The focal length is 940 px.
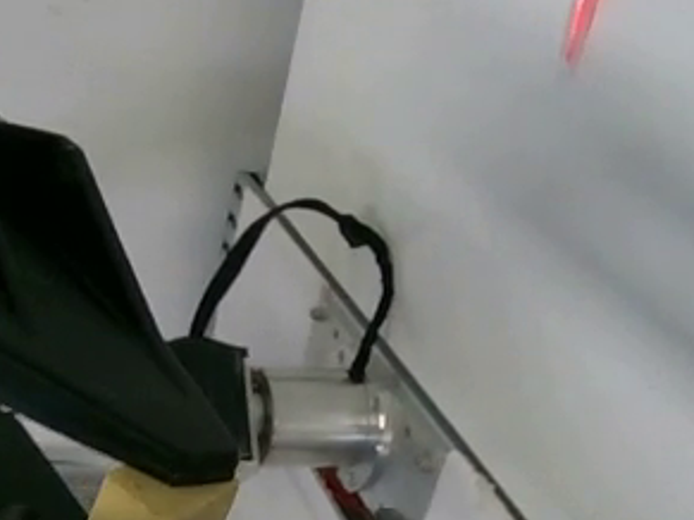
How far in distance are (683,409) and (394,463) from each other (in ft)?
0.747

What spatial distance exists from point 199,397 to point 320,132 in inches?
23.90

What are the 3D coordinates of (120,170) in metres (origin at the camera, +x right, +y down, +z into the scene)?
(-0.213, -0.084, 0.881)

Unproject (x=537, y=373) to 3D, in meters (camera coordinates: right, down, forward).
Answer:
(0.094, 0.057, 0.480)

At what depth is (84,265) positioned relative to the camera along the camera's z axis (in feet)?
0.550

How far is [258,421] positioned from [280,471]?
0.208m

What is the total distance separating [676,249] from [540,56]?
0.457ft

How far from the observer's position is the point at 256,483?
81.3 cm

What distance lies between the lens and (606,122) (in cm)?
45.1

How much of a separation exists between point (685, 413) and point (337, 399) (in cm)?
24.3

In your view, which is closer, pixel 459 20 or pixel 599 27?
pixel 599 27

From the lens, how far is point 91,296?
162 millimetres

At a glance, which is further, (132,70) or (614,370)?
(132,70)

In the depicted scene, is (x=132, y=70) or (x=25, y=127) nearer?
(x=25, y=127)

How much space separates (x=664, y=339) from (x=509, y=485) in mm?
128

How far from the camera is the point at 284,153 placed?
80.9 cm

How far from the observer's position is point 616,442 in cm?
42.5

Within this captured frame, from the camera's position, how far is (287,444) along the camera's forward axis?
1.882ft

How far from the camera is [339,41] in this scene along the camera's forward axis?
72.0 centimetres

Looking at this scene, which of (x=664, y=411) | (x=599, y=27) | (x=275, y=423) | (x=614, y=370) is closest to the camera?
(x=664, y=411)

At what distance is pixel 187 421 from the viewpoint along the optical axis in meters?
0.138

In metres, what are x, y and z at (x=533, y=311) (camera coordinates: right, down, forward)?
(0.092, 0.027, 0.487)

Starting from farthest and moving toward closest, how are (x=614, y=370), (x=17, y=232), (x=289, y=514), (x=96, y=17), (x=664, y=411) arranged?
(x=96, y=17) → (x=289, y=514) → (x=614, y=370) → (x=664, y=411) → (x=17, y=232)
